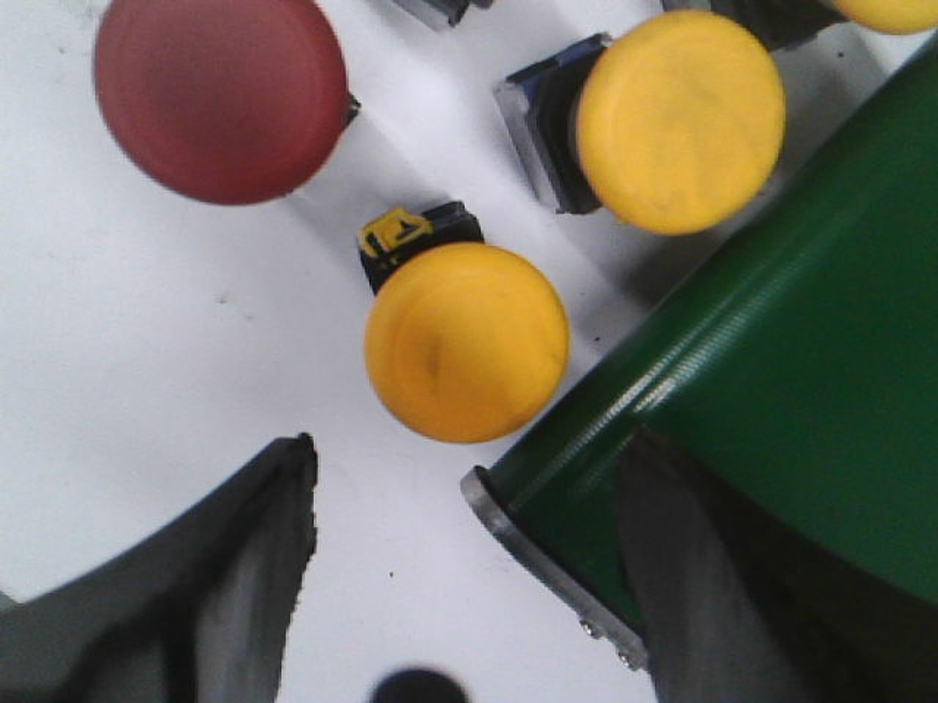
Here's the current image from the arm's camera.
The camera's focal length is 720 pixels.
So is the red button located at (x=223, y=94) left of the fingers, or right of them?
left
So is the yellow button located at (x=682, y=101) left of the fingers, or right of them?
right
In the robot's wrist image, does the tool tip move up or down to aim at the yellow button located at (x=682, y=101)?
up
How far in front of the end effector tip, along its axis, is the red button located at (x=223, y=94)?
0.9 inches
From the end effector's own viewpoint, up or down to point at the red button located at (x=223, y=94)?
up
